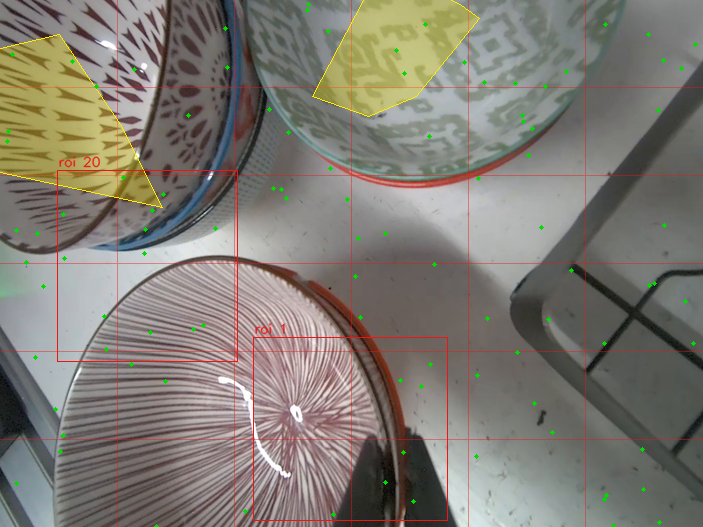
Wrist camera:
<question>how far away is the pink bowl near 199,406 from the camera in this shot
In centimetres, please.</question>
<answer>14.8 centimeters</answer>
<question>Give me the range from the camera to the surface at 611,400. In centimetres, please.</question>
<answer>13.4 centimeters</answer>
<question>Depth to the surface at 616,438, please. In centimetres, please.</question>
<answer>13.3 centimeters</answer>
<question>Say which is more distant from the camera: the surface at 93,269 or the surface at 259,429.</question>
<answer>the surface at 93,269</answer>
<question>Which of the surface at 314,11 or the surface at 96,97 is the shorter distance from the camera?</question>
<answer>the surface at 314,11</answer>
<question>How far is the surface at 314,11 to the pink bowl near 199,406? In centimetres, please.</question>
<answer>15.5 centimeters</answer>
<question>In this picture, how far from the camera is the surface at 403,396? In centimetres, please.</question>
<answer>16.2 centimeters</answer>
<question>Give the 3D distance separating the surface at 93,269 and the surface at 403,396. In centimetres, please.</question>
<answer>19.4 centimeters</answer>
